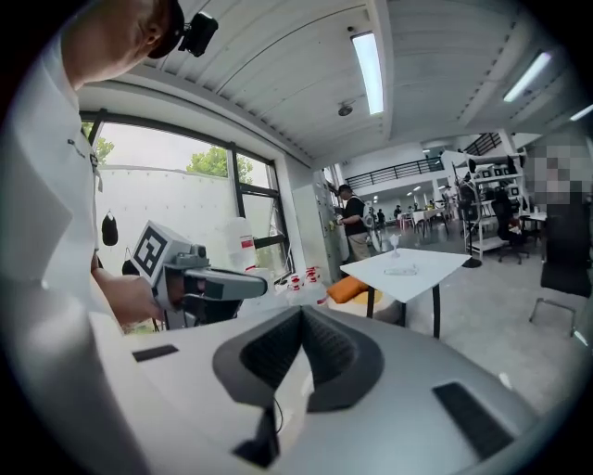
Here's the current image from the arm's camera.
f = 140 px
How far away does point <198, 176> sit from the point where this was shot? 136 centimetres
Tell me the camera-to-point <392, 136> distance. 242 centimetres
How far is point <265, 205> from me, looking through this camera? 236 centimetres
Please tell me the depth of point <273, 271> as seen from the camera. 233 centimetres
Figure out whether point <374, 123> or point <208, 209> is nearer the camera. point <208, 209>
